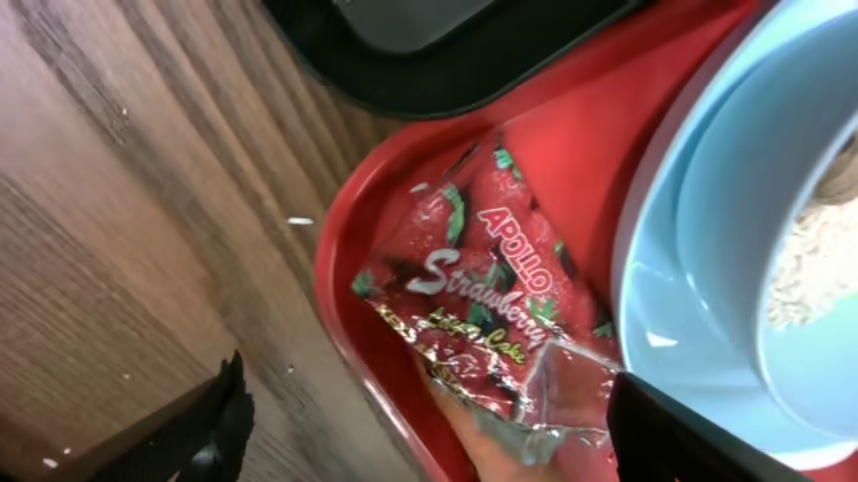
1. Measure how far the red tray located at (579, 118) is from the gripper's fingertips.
The Euclidean distance from the gripper fingertips to the red tray is 8.9 cm.
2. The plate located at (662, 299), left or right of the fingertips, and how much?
To be in line with the plate located at (662, 299), the fingertips should slide 8.1 cm right.
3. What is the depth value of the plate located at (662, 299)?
The camera is separated from the plate located at (662, 299) by 14.9 cm.
